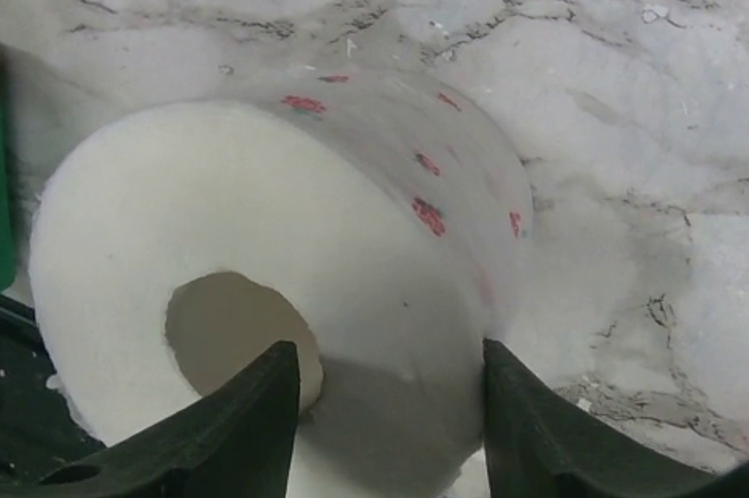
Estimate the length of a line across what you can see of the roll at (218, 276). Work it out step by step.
Real span ≈ 10.5 cm
Endpoints: (32, 231), (483, 341)
Apparent span = √((483 - 32)² + (341 - 231)²) = 464 px
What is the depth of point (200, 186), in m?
0.13
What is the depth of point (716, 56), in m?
0.19
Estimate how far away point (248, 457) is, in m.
0.09
